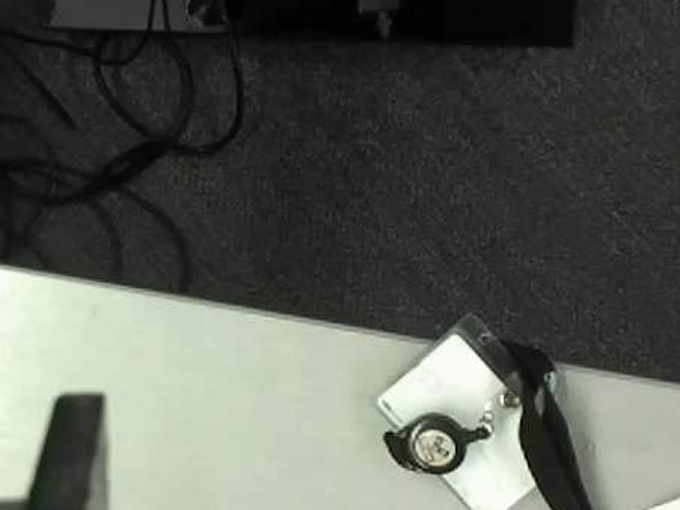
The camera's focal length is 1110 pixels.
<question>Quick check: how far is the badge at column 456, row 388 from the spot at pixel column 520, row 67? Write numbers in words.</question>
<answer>Eight hundred nine millimetres</answer>
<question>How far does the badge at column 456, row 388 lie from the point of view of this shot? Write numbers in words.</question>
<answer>Five hundred seventy-six millimetres</answer>
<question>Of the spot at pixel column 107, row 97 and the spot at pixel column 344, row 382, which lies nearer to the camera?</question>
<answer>The spot at pixel column 344, row 382</answer>
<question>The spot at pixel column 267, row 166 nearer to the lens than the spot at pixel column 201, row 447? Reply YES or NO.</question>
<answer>NO</answer>
